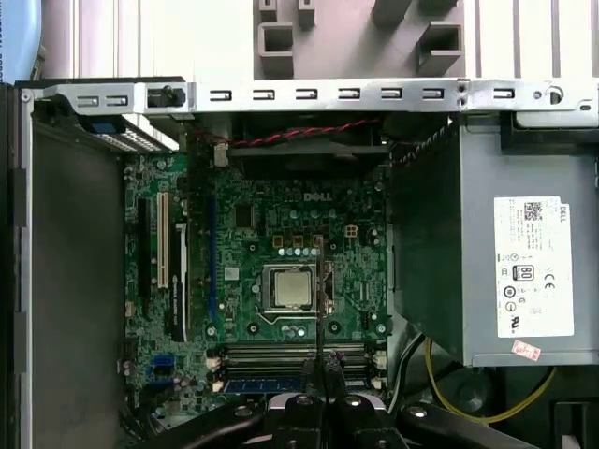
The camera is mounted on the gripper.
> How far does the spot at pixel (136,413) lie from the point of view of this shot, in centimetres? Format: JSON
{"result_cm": 30}
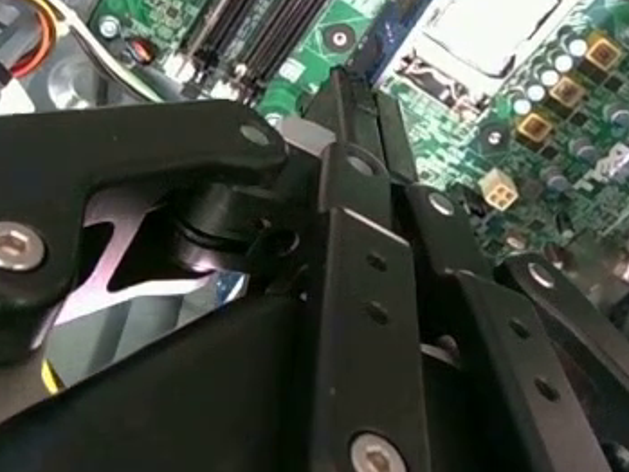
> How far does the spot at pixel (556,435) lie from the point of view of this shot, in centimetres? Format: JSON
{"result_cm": 8}
